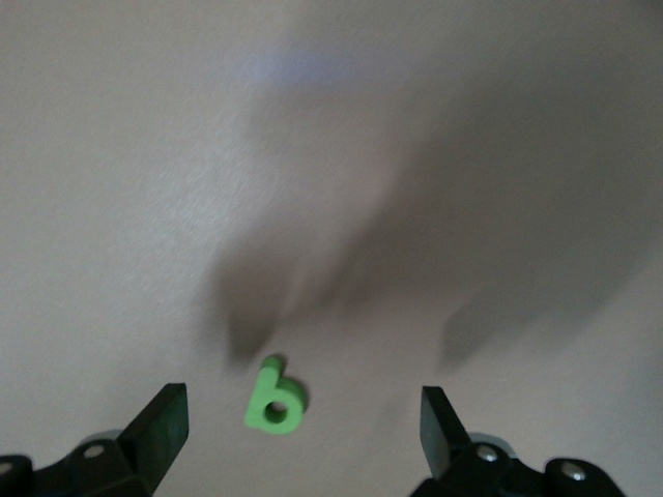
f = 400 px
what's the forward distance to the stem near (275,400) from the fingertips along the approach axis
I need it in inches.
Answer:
0.3 inches.
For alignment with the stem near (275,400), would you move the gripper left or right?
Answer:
Left.
